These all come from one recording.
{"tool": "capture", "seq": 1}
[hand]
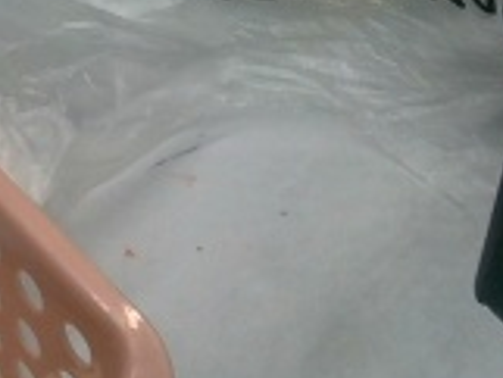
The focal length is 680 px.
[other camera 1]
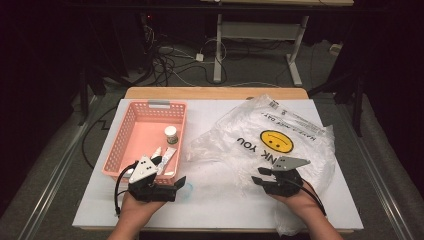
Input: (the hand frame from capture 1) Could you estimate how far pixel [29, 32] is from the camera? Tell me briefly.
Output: Pixel [29, 32] appears at a camera distance of 29.9 cm.
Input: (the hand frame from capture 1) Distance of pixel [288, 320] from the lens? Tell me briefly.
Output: The z-distance from the camera to pixel [288, 320] is 22.1 cm.
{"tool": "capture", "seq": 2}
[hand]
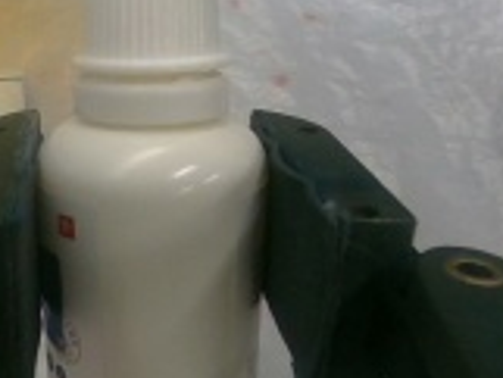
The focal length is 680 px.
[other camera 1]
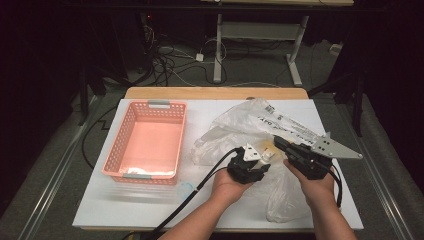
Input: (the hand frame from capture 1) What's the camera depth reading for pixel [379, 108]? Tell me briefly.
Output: The distance between the lens and pixel [379, 108] is 30.8 cm.
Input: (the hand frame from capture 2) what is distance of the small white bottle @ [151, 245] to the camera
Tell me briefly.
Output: The distance between the lens and the small white bottle @ [151, 245] is 9.0 cm.
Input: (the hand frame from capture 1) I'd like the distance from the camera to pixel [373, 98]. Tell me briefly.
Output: Pixel [373, 98] sits 31.2 cm from the camera.
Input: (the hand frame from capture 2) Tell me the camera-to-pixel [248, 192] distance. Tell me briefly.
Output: From the lens, pixel [248, 192] is about 9.6 cm away.
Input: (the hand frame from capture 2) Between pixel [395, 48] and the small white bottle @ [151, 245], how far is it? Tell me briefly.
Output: Straight-line distance, the small white bottle @ [151, 245] to pixel [395, 48]: 16.7 cm.
